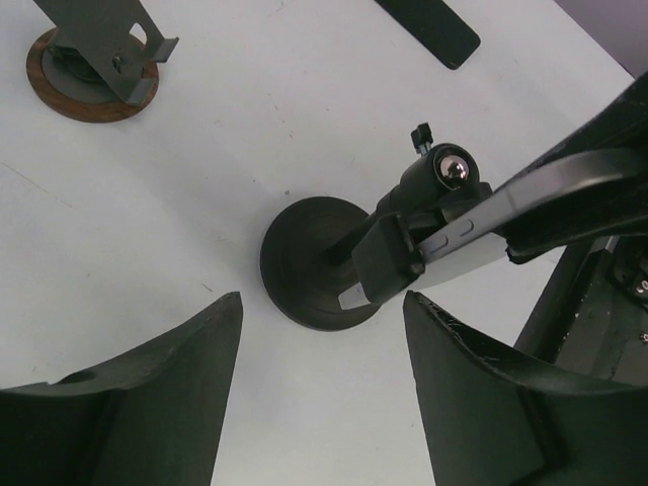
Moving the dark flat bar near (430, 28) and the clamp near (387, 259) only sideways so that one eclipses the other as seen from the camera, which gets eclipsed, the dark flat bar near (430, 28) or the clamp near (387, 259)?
The dark flat bar
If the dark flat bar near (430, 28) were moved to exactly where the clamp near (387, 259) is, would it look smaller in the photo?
No
